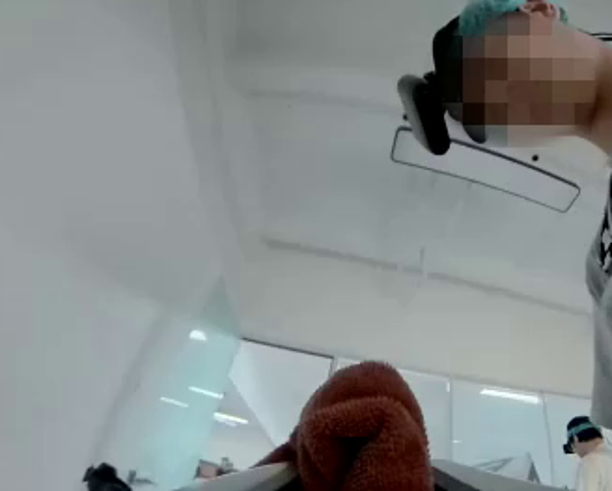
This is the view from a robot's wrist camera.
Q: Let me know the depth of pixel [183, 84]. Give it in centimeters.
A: roughly 153.4 cm
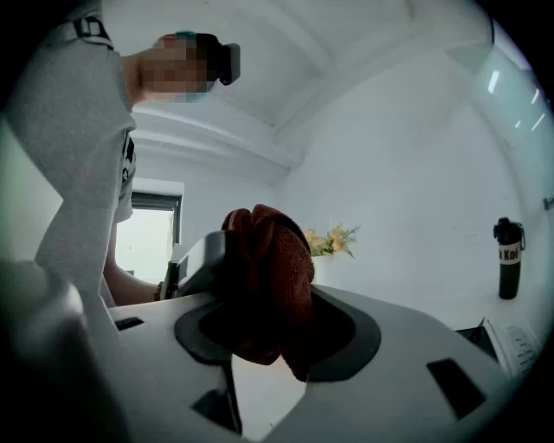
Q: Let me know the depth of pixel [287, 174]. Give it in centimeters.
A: roughly 149.6 cm
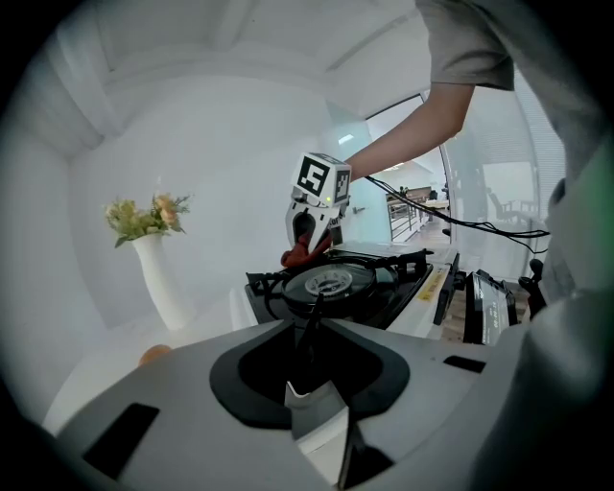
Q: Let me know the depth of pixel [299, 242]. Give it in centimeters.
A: roughly 29.6 cm
